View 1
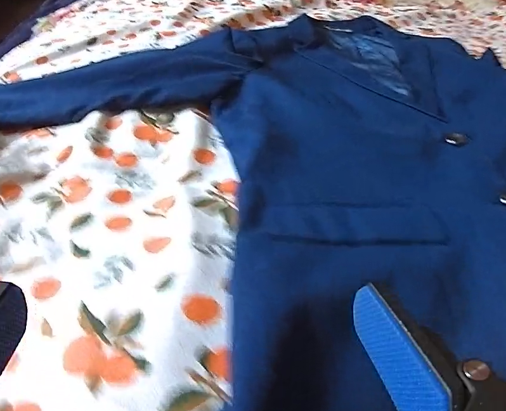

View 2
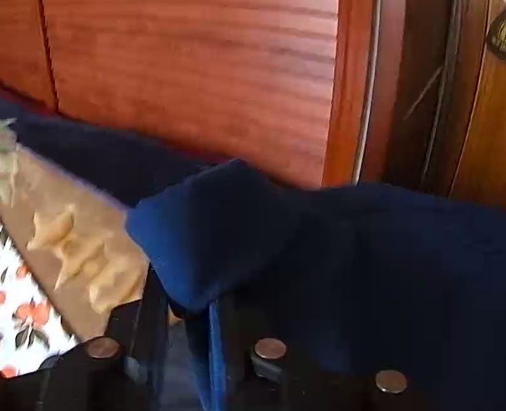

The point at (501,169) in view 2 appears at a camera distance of 0.79 meters.
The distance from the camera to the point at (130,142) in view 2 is 0.52 meters.
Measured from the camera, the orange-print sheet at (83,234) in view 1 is 0.23 meters away.
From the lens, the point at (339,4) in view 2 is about 0.35 meters away.
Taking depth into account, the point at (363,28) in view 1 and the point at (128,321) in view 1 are 0.57 meters apart.
